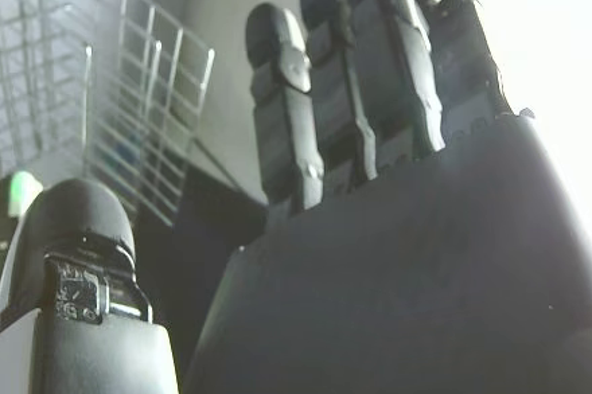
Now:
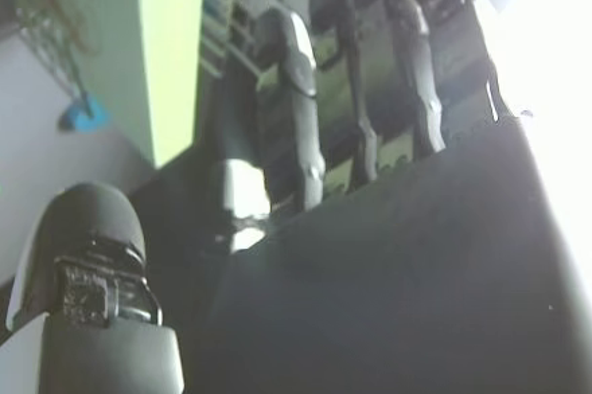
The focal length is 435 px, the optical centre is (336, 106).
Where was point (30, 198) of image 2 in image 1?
out of view
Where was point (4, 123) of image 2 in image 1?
out of view
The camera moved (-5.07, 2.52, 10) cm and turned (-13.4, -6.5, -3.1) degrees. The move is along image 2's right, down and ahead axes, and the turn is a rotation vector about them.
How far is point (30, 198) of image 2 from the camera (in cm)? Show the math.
Match in image 1: out of view, so can't triangulate
Depth ≈ 55.2 cm
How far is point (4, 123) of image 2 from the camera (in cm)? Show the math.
Match in image 1: out of view, so can't triangulate
Depth ≈ 40.3 cm
